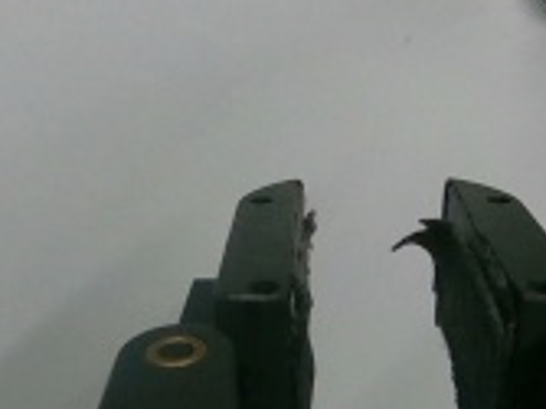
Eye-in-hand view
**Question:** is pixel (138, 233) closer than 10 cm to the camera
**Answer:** no

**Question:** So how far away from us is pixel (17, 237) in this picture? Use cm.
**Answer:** 16.4 cm.

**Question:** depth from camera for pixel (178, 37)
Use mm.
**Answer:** 197 mm.

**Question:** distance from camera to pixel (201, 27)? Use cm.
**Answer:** It's 20.0 cm away.

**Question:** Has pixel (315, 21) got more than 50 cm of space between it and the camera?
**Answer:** no

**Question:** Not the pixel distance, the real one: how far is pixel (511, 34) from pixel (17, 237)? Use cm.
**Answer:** Looks like 15.6 cm.

